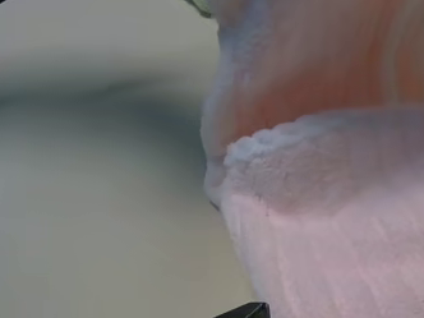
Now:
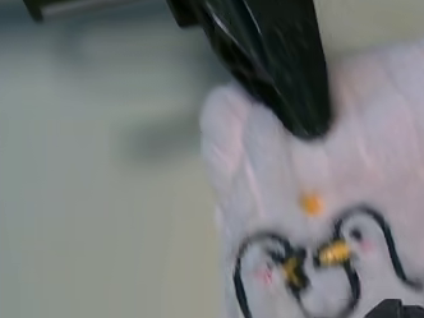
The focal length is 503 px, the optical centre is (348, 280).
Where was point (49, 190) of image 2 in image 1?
[64, 237]
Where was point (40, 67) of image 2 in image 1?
[28, 143]
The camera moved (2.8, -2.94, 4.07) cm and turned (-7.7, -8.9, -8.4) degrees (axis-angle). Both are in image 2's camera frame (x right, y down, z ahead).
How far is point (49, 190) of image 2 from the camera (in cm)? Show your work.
Match in image 1: (64, 237)
Lens distortion: too large to triangulate
Depth ≈ 17.9 cm
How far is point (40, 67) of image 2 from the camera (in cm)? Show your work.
Match in image 1: (28, 143)
Lens distortion: too large to triangulate
Depth ≈ 21.7 cm
